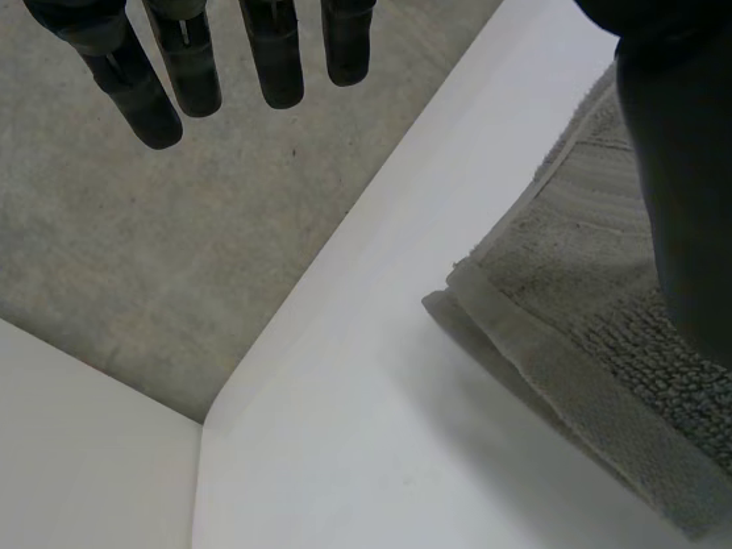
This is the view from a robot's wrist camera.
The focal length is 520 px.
From the lens, pixel (392, 328) is about 34.7 cm away.
The distance between the lens and pixel (412, 288) is 35.7 cm.
As far as I can tell, pixel (78, 354) is 62.6 cm from the camera.
Pixel (138, 445) is at a depth of 53.8 cm.
Pixel (235, 327) lies at roughly 66.6 cm from the camera.
Relative to the camera, pixel (369, 441) sits at a depth of 29.0 cm.
